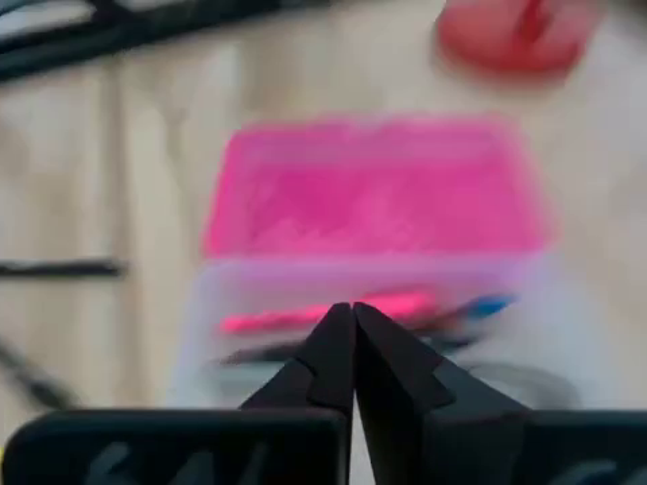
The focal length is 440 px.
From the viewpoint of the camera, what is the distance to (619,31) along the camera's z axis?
44.2cm

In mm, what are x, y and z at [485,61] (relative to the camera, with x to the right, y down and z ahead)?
(146, -163, 398)

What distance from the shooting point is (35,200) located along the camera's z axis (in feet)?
1.091

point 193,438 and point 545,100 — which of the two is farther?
point 545,100

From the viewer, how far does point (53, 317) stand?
10.72 inches

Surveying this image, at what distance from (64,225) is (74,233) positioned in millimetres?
13

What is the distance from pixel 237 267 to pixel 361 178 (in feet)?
0.379

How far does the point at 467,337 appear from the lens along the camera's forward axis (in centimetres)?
25.9

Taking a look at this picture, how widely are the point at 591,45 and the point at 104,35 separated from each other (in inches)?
19.27

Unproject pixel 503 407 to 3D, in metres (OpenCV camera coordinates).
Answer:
(0.024, 0.022, 0.058)

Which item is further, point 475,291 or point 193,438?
point 475,291

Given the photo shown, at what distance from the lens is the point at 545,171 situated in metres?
0.338

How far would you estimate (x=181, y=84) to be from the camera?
0.415 meters

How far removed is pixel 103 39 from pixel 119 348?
1.140 feet

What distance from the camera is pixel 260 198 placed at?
32.3 centimetres

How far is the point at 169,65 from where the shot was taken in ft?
1.422

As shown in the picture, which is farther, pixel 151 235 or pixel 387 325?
pixel 151 235

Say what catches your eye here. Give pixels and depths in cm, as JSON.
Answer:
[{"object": "pink pen", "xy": [278, 321], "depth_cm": 26.7}]
